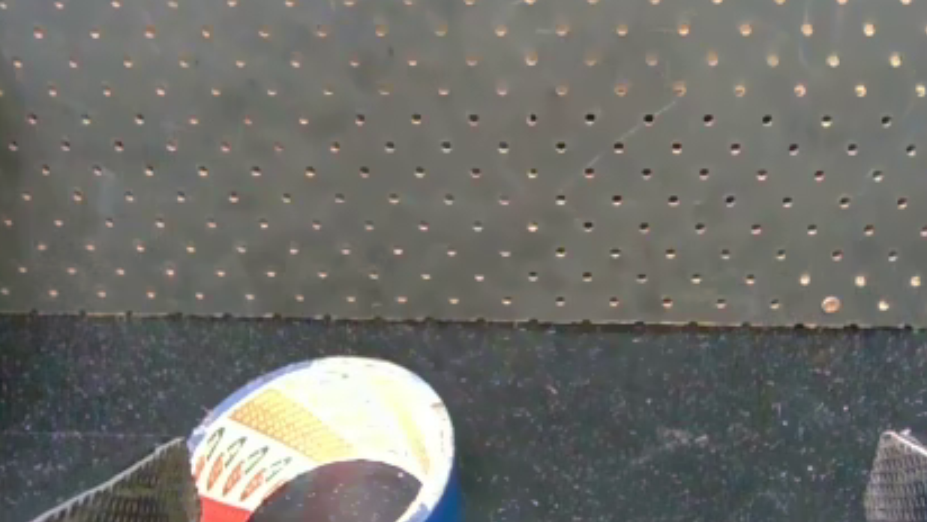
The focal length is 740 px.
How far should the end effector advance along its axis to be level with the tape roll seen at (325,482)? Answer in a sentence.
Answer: The remaining forward travel before the fingers are even with the tape roll seen at (325,482) is 13 cm.
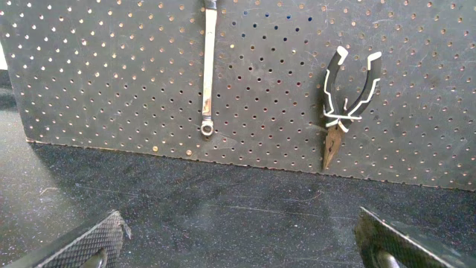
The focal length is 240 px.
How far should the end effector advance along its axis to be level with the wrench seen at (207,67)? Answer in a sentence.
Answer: The remaining forward travel before the fingers are even with the wrench seen at (207,67) is 24 cm.
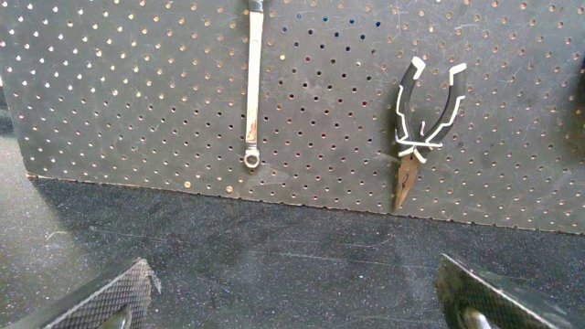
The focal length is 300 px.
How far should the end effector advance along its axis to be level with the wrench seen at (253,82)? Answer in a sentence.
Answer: The remaining forward travel before the fingers are even with the wrench seen at (253,82) is 24 cm.
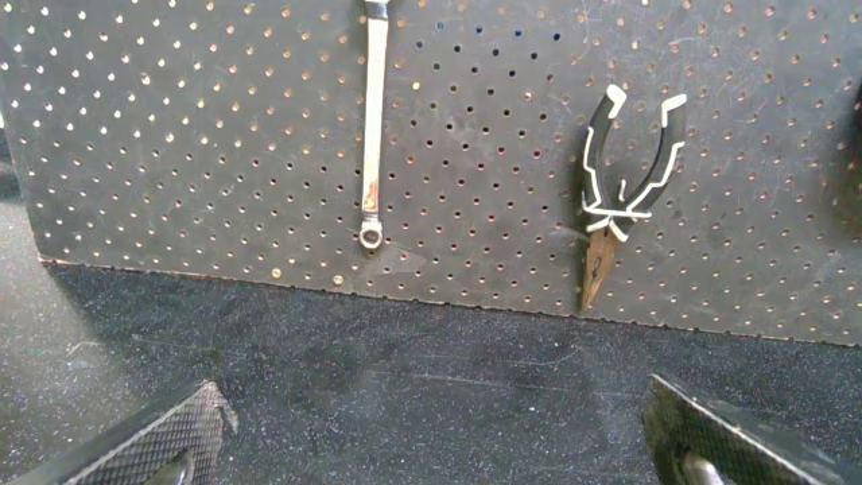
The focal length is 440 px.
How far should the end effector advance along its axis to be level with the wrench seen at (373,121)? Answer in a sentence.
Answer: The remaining forward travel before the fingers are even with the wrench seen at (373,121) is 24 cm.
